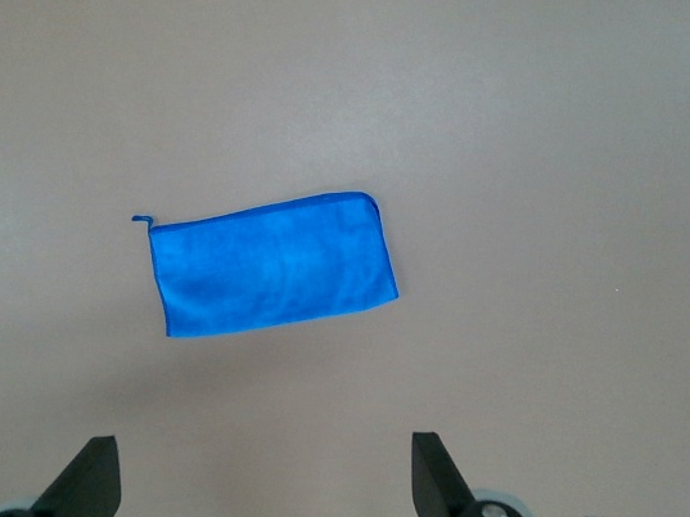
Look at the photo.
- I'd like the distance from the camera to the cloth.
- 62.7 centimetres
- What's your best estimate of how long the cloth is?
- 29.6 centimetres
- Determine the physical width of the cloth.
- 14.9 centimetres
